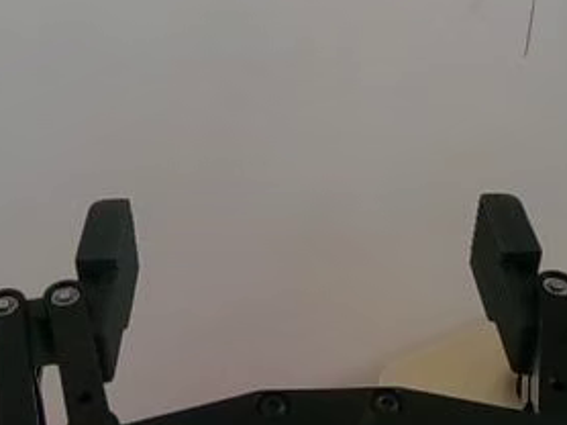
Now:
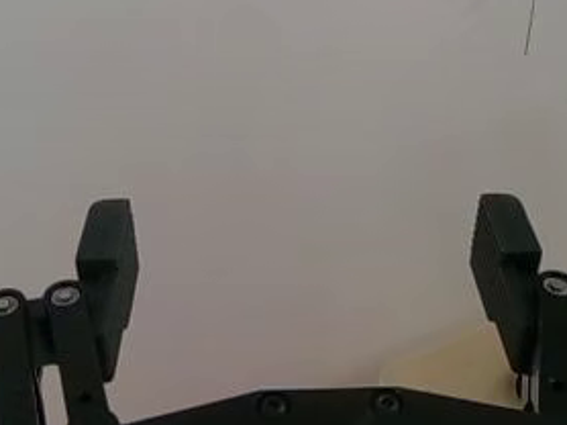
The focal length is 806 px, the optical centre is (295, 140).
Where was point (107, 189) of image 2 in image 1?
[104, 190]
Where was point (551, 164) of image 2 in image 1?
[550, 164]
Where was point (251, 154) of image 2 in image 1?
[249, 154]
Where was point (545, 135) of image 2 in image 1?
[544, 136]
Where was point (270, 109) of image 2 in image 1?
[268, 109]
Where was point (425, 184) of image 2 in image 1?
[423, 185]
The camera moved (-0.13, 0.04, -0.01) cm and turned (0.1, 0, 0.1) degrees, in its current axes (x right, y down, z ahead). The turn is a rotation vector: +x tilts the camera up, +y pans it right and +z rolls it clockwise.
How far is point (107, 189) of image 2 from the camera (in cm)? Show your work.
In image 1: (104, 190)
Lens distortion: small
With the camera's turn undone = (104, 190) rotated by (-0.1, 0, -0.1) degrees = (104, 192)
Disparity in x = 104 - 107 = -3 px, too small to triangulate
Depth by eye ≈ 48.0 cm
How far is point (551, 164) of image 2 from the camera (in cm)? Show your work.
In image 1: (550, 164)
Lens distortion: small
With the camera's turn undone = (550, 164) rotated by (-0.1, 0, -0.1) degrees = (550, 165)
Disparity in x = 550 - 551 = -1 px, too small to triangulate
Depth by eye ≈ 78.2 cm
